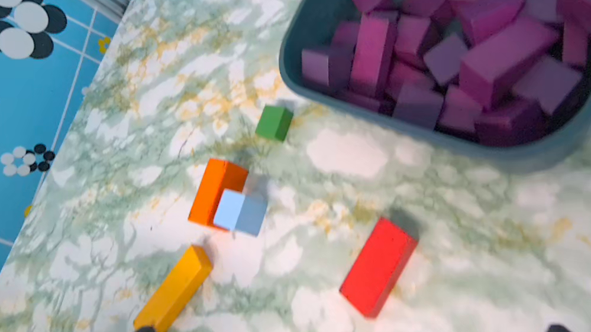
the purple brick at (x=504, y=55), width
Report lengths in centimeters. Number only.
3.1
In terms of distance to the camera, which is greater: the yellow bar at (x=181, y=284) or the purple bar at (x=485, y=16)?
yellow bar
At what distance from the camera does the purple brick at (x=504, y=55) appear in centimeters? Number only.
25.5
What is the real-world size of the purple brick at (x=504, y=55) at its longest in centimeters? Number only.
6.5
